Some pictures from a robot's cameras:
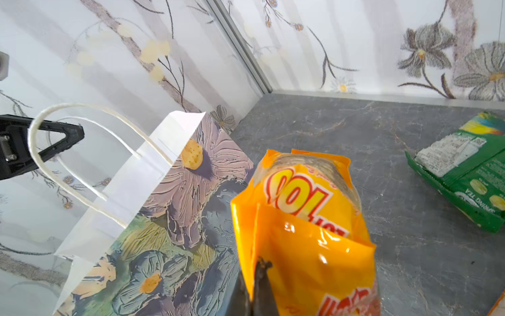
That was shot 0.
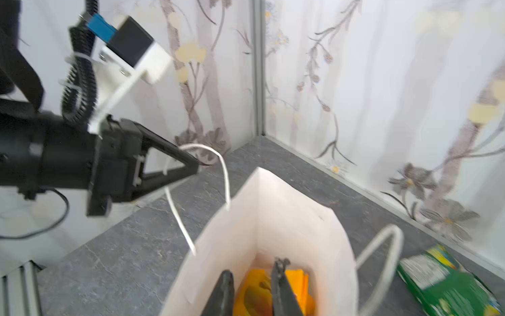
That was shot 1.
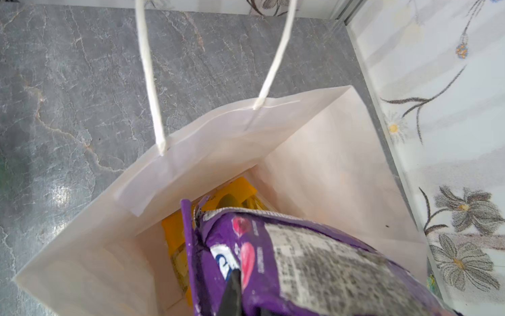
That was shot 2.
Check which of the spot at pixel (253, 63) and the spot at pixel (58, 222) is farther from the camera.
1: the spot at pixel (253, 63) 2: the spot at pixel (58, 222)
1
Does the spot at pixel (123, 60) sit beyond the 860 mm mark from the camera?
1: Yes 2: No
2
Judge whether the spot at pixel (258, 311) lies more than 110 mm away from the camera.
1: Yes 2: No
2
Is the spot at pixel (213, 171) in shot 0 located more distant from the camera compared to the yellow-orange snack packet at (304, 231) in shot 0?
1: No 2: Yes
2
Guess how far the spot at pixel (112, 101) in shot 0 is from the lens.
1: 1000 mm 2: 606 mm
2
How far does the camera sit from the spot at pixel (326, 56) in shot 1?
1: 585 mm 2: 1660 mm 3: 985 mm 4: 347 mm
1
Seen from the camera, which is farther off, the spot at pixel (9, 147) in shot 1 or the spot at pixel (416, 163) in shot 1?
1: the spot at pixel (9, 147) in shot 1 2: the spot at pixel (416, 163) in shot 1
2
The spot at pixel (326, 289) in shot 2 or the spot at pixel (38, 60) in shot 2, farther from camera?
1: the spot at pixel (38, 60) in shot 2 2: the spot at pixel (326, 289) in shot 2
1
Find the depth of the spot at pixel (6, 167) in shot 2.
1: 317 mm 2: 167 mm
1
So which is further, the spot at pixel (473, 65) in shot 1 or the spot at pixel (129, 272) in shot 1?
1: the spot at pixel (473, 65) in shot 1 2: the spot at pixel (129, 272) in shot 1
2
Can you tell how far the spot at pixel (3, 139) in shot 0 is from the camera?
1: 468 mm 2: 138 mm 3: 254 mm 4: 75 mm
3
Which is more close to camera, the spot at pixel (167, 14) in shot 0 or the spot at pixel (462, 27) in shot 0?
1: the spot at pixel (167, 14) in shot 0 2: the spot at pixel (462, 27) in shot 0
2
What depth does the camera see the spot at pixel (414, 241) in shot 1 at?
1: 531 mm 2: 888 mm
1
